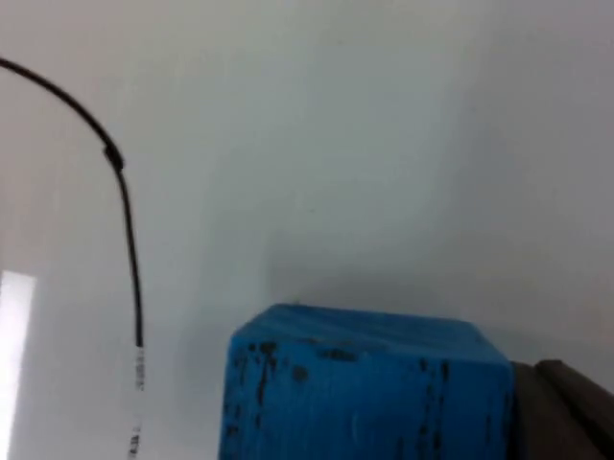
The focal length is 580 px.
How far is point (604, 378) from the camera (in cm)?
14.3
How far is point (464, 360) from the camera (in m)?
0.097
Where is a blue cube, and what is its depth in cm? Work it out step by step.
Pixel: (331, 383)
Opposite edges: (225, 382), (512, 382)
Apparent span = 512 − 225 = 287 px
True span ≈ 4.8 cm
Depth = focal length × true span / apparent span = 580 × 4.8 / 287 = 9.7 cm
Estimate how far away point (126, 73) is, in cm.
15.9
